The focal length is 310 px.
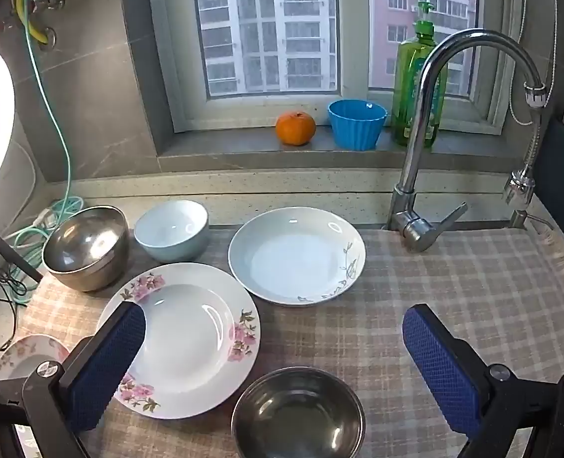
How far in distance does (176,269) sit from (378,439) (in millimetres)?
319

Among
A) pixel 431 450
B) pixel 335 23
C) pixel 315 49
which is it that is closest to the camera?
pixel 431 450

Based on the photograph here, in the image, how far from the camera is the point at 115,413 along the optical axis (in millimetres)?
264

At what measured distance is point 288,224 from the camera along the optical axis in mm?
467

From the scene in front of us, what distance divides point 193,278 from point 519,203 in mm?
490

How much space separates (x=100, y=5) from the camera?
35.5 centimetres

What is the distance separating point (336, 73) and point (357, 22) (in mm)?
127

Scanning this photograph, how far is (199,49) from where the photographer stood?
0.543m

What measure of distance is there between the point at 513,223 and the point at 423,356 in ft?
1.767

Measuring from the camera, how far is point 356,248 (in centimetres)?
41.5

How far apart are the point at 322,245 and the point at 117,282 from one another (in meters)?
0.310

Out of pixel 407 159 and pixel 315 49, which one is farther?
pixel 315 49

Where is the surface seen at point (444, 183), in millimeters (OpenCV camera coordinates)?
(338, -90, 569)

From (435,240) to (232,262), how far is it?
0.311 meters

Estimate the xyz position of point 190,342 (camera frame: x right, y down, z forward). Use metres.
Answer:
(-0.106, 0.134, 0.332)

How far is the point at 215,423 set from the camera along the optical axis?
0.879ft

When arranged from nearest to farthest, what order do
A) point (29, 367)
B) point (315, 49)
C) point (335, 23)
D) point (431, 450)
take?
point (431, 450), point (29, 367), point (335, 23), point (315, 49)

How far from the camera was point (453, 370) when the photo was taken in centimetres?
6.6

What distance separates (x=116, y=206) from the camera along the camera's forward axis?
23.84 inches

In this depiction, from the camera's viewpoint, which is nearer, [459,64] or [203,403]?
[203,403]

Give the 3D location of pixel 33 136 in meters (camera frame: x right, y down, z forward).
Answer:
(-0.590, -0.214, 0.529)

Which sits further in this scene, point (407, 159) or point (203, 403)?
point (407, 159)

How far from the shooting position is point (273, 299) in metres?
0.349
